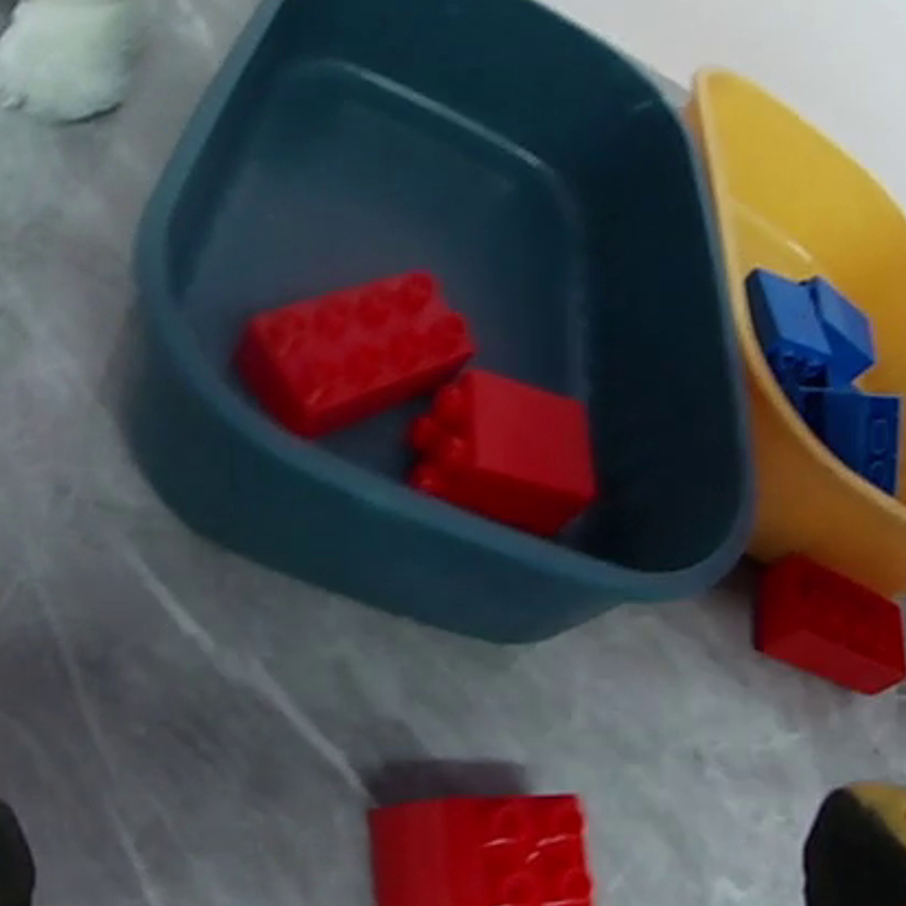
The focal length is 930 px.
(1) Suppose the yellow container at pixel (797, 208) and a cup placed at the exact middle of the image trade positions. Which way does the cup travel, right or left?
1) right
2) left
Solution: 1
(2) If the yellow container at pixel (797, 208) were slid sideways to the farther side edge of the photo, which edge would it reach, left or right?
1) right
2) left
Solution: 2
